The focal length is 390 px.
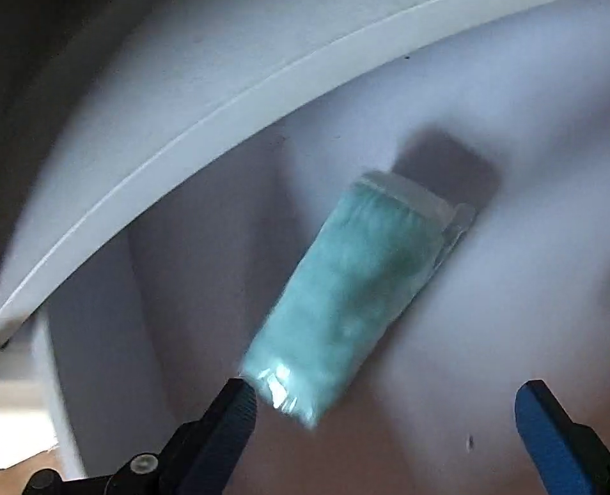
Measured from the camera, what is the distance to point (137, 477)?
0.067 metres

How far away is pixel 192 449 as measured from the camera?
0.261 ft

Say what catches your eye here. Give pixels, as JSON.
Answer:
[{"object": "white drawer", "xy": [324, 41]}]

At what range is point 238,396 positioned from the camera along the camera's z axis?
10.2 cm

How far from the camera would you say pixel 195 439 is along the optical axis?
0.274ft
